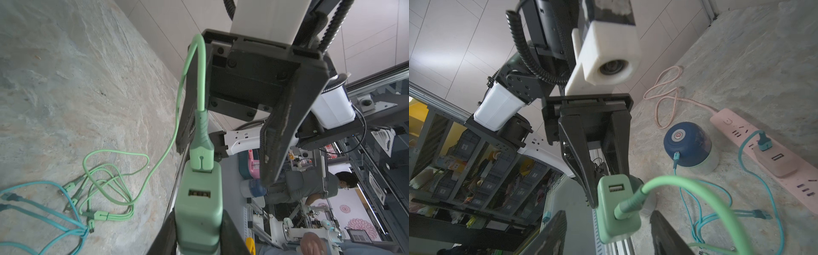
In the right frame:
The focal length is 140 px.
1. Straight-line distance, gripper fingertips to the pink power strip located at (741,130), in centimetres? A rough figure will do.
About 36 centimetres
